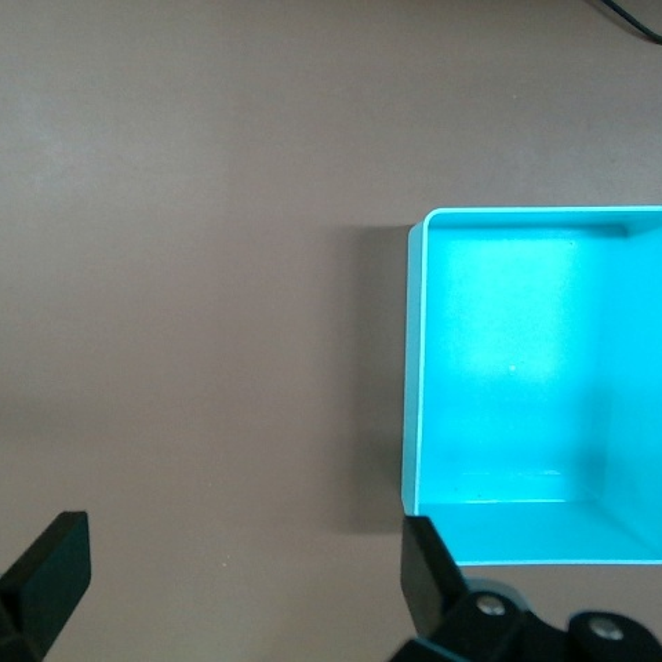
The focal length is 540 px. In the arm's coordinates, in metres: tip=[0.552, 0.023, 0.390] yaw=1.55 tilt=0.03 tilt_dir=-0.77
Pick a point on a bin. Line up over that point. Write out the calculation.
Bin: pixel (414, 371)
Spot straight below the gripper: (279, 338)
Gap right in the image ~ 0.126 m
Gap up in the image ~ -0.021 m
Image right, in the arm's axes = (cos(yaw), sin(yaw)) = (cos(1.55), sin(1.55)) = (0.021, 1.000)
Image up, in the arm's axes = (-sin(yaw), cos(yaw)) = (-1.000, 0.021)
Move = gap right * image right + gap up * image up = 0.126 * (0.021, 1.000) + (-0.021) * (-1.000, 0.021) = (0.024, 0.126) m
Goal = tip + move = (0.552, 0.023) + (0.024, 0.126) = (0.576, 0.149) m
Distance to move = sqrt(0.024**2 + 0.126**2) = 0.128 m
Lined up before the move (within 0.02 m)? 0.128 >= 0.02, so no
